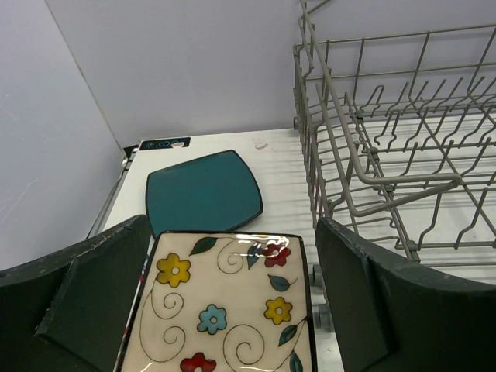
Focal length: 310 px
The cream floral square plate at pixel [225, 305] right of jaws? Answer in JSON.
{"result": false}

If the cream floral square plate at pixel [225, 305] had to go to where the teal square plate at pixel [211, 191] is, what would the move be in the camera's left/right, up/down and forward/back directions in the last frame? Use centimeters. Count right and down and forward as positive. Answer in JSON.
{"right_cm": -3.1, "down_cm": -13.8, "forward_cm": 13.9}

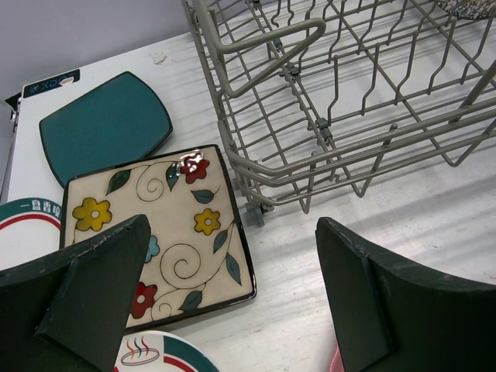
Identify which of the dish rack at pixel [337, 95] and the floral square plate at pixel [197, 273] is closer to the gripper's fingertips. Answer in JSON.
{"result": "floral square plate"}

